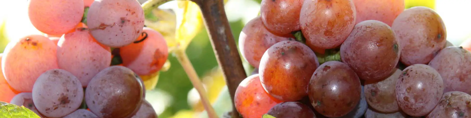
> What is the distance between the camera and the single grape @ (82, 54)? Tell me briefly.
Somewhere near 6.8 inches.
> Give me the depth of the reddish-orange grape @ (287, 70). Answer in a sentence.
I'd estimate 6.3 inches.
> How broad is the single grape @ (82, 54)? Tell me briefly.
Just about 0.6 inches.
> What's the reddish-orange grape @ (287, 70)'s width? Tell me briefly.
About 0.7 inches.
